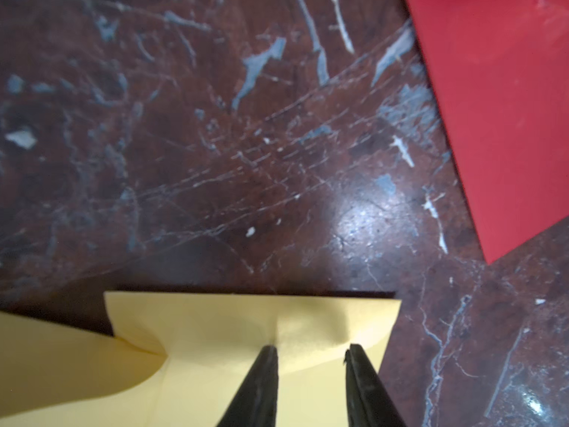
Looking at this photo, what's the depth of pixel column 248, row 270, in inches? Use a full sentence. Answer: From the viewpoint of this photo, pixel column 248, row 270 is 3.7 inches away.
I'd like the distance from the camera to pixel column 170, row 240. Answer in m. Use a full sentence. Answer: The distance from the camera to pixel column 170, row 240 is 0.089 metres.
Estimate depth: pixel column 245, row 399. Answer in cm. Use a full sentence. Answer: The depth of pixel column 245, row 399 is 6.9 centimetres.
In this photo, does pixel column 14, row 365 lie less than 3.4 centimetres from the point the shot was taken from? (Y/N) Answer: N
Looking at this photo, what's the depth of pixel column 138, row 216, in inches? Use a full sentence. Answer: The range from the camera to pixel column 138, row 216 is 3.4 inches.
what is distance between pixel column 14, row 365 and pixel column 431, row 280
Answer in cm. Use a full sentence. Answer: Pixel column 431, row 280 lies at a distance from pixel column 14, row 365 of about 13.9 centimetres.
